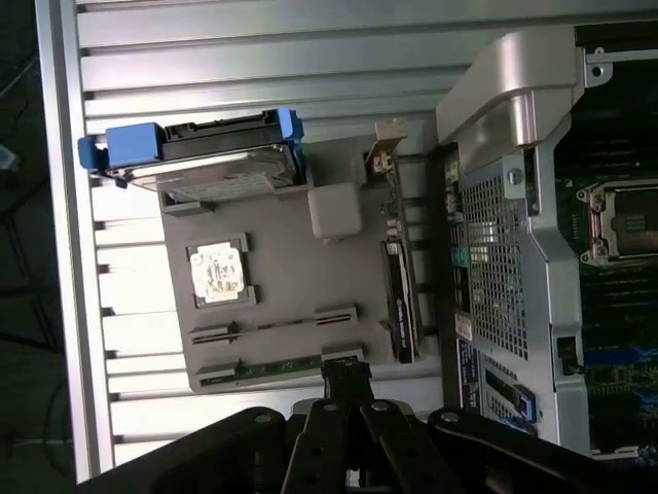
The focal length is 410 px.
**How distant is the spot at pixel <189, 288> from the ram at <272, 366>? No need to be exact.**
0.10 m

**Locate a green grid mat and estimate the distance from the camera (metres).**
not visible

